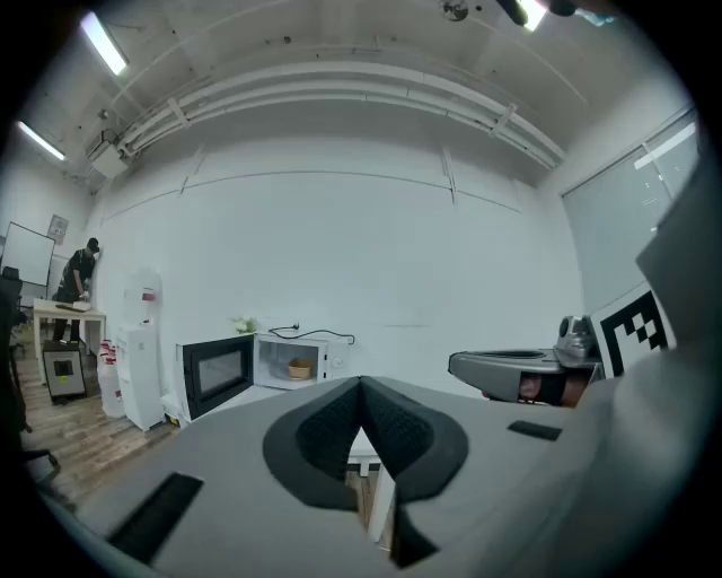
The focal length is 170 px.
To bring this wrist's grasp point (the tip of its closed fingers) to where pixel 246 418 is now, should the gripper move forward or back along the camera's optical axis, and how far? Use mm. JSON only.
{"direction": "back", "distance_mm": 59}

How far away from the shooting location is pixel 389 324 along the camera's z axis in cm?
110.9

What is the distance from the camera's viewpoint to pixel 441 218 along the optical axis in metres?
1.257

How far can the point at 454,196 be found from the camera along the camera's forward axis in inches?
51.27

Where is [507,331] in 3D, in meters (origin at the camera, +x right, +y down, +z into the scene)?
(1.233, 0.362, 1.166)

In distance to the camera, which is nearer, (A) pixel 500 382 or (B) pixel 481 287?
(A) pixel 500 382

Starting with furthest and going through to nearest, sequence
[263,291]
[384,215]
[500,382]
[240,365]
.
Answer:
[384,215] → [263,291] → [240,365] → [500,382]

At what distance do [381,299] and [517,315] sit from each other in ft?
4.124

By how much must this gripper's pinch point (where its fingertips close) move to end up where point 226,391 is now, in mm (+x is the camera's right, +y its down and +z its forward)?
(-531, 343, 386)

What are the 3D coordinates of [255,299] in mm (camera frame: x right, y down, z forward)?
(-736, 76, 1069)

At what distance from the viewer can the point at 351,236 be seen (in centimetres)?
118.0

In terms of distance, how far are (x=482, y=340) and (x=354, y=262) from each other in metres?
1.147

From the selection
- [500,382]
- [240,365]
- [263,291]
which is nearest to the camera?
[500,382]

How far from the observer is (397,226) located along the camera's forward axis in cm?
121.7

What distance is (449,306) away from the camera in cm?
115.6

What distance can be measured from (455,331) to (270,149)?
2309mm

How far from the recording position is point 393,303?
3.711 ft

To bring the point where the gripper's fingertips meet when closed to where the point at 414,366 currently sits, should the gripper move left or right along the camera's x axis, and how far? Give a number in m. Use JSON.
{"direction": "right", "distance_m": 0.354}

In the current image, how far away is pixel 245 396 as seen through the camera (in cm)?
61.0

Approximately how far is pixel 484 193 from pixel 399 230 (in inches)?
42.34

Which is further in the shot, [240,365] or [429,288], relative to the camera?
[429,288]

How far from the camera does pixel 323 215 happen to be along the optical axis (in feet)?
3.911

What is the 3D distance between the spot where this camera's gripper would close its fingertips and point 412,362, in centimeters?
112.5

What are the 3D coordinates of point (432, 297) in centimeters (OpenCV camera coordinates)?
(50.4, 6.2, 115.7)

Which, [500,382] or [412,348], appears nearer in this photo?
[500,382]

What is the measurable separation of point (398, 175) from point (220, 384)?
70.35 inches

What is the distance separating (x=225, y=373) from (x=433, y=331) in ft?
3.940
